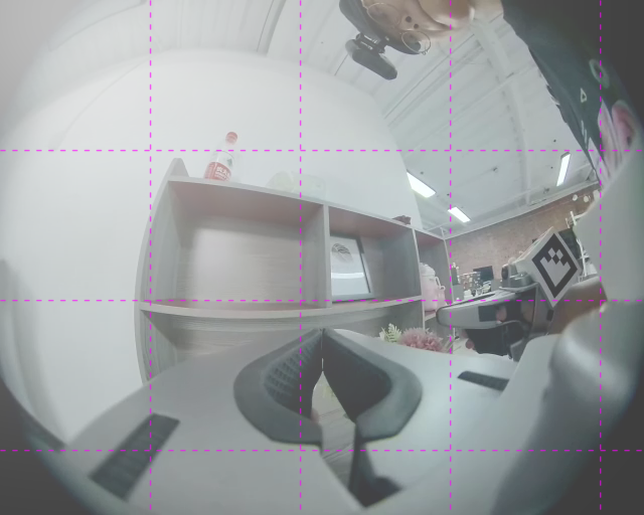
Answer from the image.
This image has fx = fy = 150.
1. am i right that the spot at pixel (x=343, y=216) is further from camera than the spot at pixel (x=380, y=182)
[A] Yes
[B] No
B
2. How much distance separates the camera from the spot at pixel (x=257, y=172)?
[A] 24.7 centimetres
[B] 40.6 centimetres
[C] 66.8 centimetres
B
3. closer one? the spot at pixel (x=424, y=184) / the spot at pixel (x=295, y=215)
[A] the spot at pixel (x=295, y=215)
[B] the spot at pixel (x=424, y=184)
A
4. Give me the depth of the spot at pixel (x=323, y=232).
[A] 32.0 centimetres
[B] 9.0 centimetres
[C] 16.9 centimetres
A
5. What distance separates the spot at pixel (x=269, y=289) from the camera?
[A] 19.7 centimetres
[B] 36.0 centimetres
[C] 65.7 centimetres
B
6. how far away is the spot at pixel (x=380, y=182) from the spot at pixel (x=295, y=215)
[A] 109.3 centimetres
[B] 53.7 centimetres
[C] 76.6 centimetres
B
